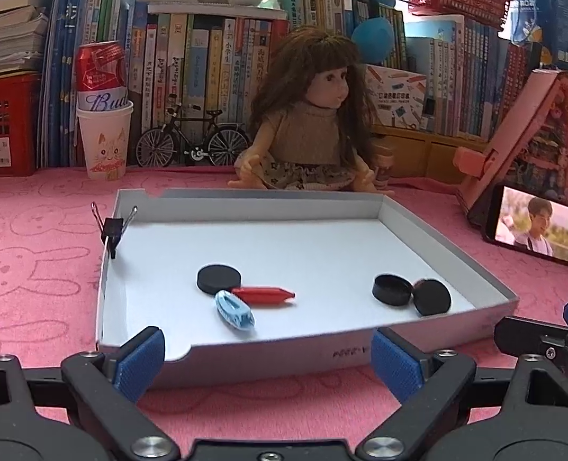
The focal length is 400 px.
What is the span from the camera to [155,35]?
50.3 centimetres

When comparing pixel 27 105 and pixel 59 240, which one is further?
pixel 27 105

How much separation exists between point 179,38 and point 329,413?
1.733 feet

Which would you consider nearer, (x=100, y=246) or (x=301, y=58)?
(x=100, y=246)

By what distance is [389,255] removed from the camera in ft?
1.274

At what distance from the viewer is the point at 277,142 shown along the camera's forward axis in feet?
1.714

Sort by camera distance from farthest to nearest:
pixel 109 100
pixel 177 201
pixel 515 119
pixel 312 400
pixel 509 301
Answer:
pixel 515 119, pixel 109 100, pixel 177 201, pixel 509 301, pixel 312 400

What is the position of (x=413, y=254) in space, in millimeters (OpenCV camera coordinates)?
(136, 24, 401)

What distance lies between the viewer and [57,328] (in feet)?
0.736

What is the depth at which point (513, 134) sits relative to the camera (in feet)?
1.539

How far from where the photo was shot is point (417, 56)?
625mm

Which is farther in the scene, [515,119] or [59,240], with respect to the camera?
[515,119]

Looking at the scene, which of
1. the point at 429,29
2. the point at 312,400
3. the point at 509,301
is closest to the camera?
the point at 312,400

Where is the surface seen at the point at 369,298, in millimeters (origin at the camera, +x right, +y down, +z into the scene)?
(69, 55, 313)

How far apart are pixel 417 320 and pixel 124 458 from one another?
0.688 feet

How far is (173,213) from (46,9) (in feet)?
1.233

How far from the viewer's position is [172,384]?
7.66 inches

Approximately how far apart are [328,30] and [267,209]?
0.257 meters

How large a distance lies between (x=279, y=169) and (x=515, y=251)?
0.337m

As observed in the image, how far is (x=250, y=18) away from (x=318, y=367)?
0.510 m

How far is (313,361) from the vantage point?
218 mm

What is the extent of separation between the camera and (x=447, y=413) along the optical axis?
0.073m

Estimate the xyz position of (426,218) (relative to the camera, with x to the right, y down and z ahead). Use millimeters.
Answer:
(194, -17, 514)
